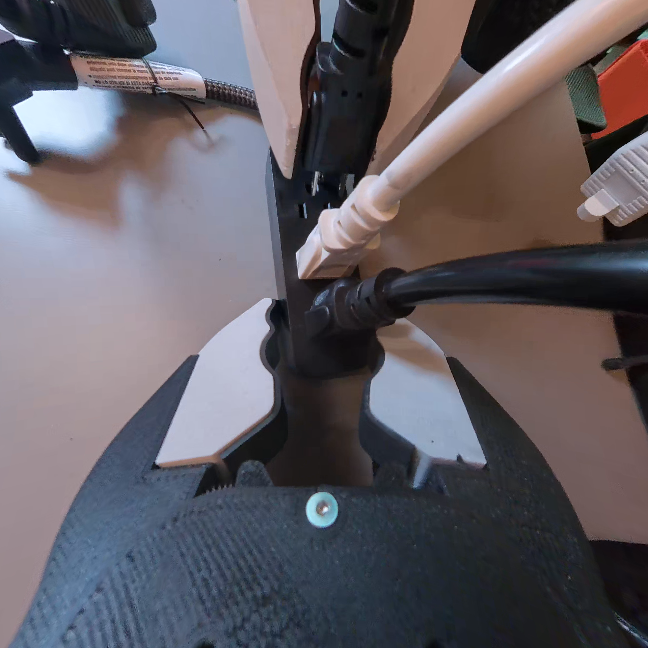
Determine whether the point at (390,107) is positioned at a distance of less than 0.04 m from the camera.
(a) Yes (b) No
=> b
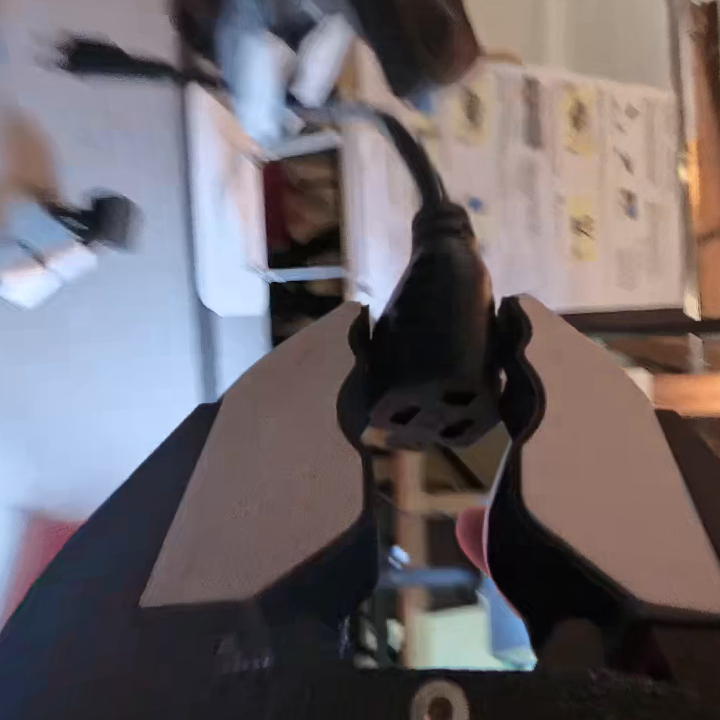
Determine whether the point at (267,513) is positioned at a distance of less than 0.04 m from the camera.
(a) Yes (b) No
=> b
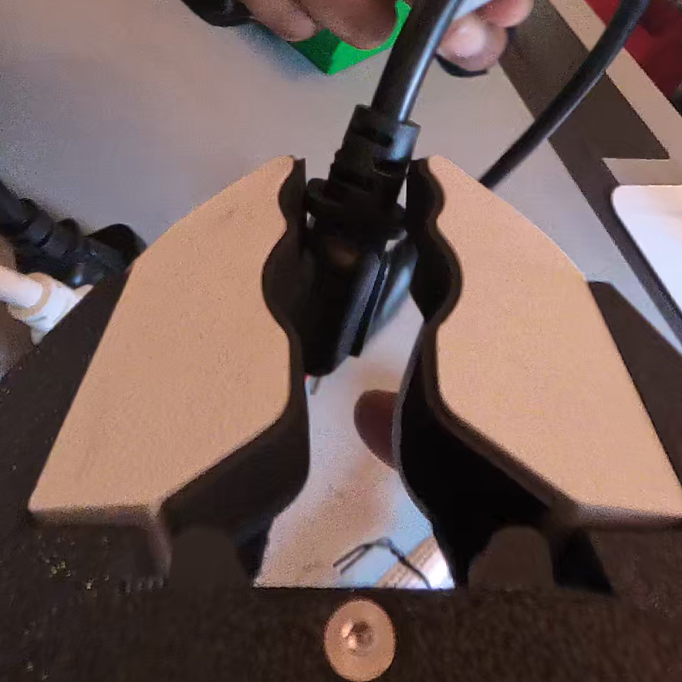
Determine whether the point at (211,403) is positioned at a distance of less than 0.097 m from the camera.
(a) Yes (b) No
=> a
